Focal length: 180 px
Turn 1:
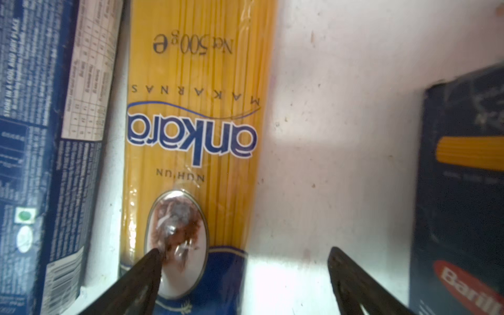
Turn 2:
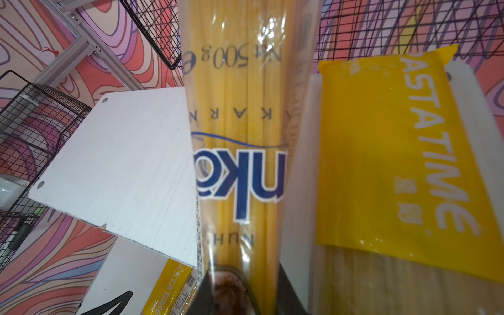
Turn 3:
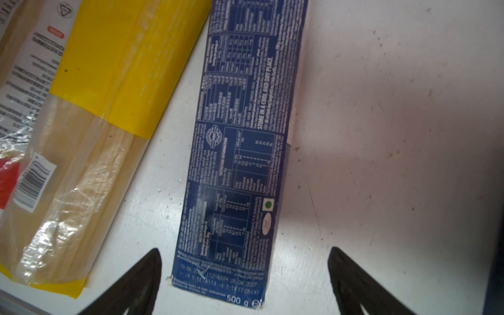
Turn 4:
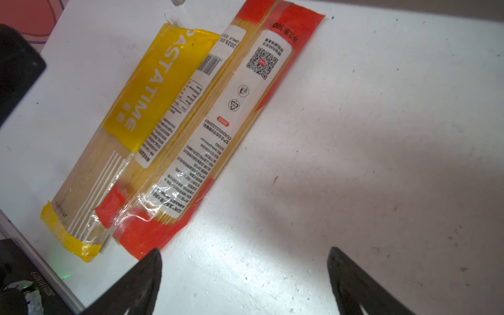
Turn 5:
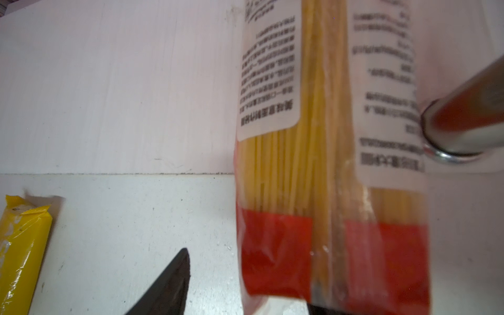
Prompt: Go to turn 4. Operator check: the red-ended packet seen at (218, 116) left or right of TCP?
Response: left

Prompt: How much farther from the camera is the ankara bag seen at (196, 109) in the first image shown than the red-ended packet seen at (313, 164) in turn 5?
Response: 3.6 cm

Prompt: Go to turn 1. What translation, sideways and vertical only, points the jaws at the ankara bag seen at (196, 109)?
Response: 2.3 cm to the left; 6.6 cm up

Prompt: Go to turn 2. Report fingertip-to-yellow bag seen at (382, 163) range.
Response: roughly 9.4 cm

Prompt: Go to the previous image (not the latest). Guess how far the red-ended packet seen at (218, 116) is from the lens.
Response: roughly 16.7 cm

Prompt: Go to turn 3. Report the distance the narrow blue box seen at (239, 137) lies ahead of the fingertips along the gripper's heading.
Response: roughly 5.0 cm

